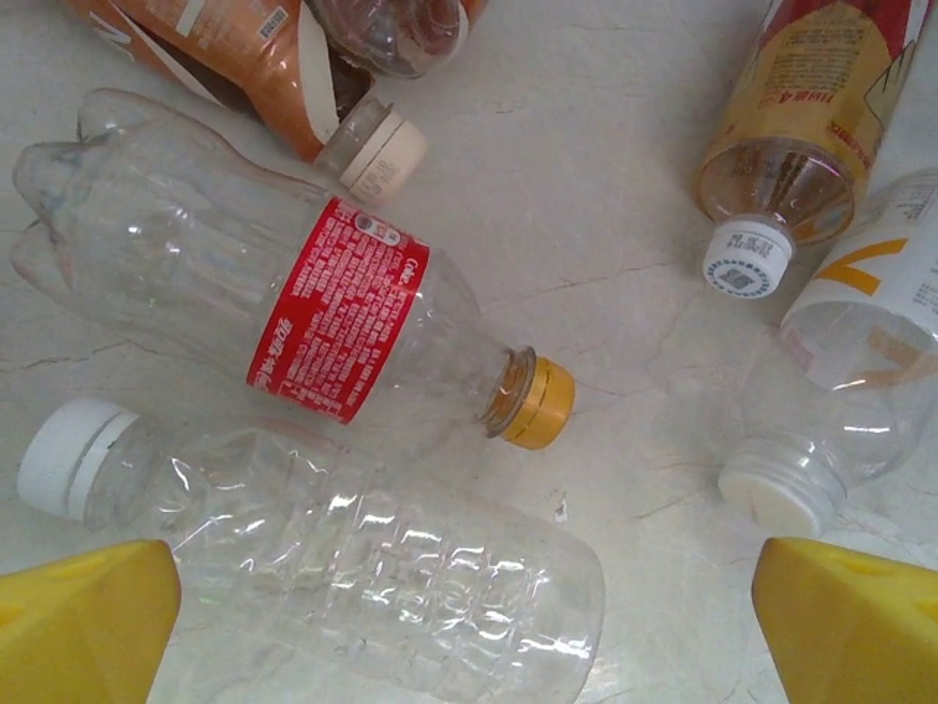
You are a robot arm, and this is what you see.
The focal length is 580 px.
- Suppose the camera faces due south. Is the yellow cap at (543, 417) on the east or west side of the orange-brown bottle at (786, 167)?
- east
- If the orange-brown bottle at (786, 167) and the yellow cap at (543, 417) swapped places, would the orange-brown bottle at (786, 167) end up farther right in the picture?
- no
